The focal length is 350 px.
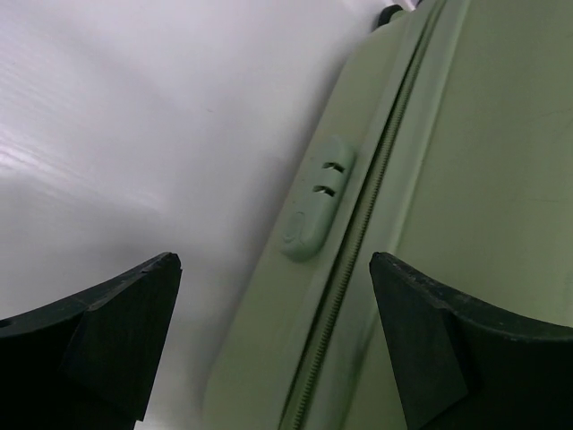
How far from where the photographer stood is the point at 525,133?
0.140 meters

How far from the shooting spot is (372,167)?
181 millimetres

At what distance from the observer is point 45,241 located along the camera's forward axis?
0.185 m

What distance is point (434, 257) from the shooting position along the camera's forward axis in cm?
14.4

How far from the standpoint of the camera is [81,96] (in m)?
0.194

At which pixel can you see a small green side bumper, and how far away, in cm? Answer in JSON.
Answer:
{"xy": [314, 202], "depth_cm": 18.9}

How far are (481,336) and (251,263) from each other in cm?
21.6

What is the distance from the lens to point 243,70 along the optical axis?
26.1 cm

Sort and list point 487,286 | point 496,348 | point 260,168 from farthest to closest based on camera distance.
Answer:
point 260,168
point 487,286
point 496,348

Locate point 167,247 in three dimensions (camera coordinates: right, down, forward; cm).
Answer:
(-8.2, 1.9, 22.8)

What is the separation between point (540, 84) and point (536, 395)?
0.139 meters

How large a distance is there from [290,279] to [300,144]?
0.142 meters

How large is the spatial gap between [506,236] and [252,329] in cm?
14.1

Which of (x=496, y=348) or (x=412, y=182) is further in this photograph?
(x=412, y=182)

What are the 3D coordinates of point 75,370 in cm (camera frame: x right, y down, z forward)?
(-4.9, 3.4, 7.6)

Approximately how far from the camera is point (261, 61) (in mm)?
271

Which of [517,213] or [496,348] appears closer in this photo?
[496,348]

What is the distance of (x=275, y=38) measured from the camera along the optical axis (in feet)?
0.914
